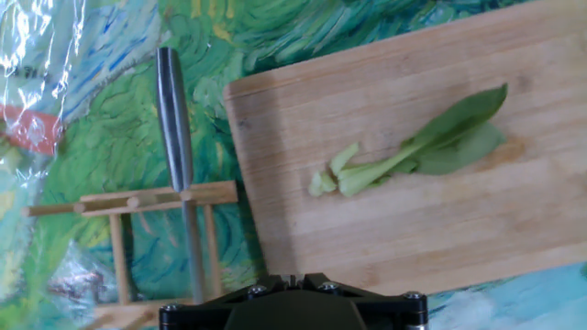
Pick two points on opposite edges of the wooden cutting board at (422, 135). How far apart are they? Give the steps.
True span: about 23.6 cm
Edges: (402, 36), (455, 287)
Span in the image = sqrt((455 - 402)^2 + (287 - 36)^2) = 257 px
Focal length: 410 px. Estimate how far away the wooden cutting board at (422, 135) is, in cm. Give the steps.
Distance from the camera = focal length * true span / span in the image = 410 * 23.6 / 257 = 37.6 cm
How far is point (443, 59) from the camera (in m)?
0.38
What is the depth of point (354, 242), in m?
0.39
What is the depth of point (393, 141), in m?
0.38
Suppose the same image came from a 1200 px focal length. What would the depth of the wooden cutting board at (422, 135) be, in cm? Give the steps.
Distance from the camera = focal length * true span / span in the image = 1200 * 23.6 / 257 = 110.2 cm
